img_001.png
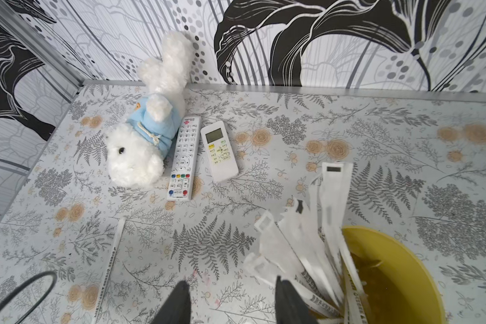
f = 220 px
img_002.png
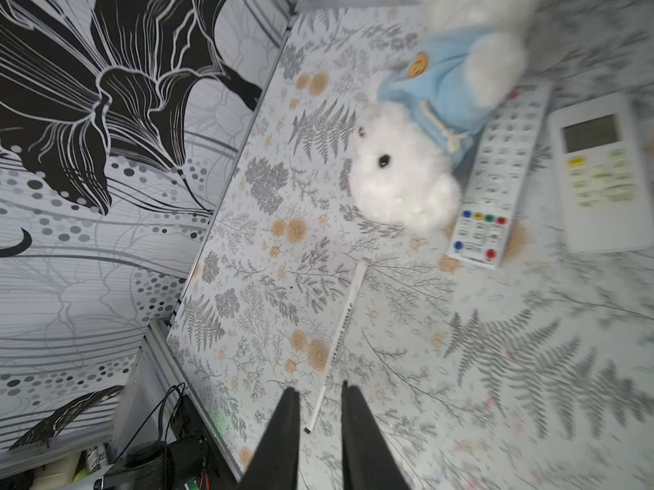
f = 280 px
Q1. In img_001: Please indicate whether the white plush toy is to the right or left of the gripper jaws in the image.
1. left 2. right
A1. 1. left

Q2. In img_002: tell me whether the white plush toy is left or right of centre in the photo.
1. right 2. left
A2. 1. right

